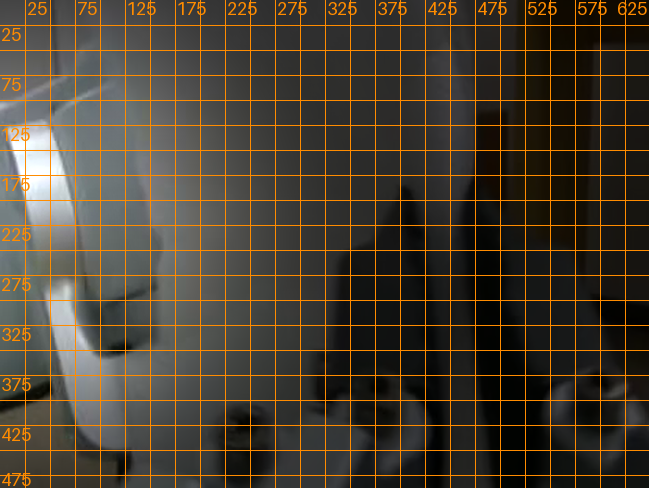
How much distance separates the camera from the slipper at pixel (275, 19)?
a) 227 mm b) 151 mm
b) 151 mm
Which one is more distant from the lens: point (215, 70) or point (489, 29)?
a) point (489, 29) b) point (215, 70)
a) point (489, 29)
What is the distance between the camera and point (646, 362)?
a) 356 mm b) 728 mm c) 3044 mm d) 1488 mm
d) 1488 mm
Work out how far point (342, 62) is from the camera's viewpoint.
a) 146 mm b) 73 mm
a) 146 mm
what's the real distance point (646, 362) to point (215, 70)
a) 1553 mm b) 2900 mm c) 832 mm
a) 1553 mm
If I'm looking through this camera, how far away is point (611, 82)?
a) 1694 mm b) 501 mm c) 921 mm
a) 1694 mm
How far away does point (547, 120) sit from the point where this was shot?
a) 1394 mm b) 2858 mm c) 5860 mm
a) 1394 mm
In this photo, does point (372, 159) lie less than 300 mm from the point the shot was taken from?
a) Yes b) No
a) Yes
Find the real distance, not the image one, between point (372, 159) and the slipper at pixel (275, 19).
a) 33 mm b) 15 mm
a) 33 mm
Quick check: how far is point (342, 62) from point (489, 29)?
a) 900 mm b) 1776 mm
b) 1776 mm
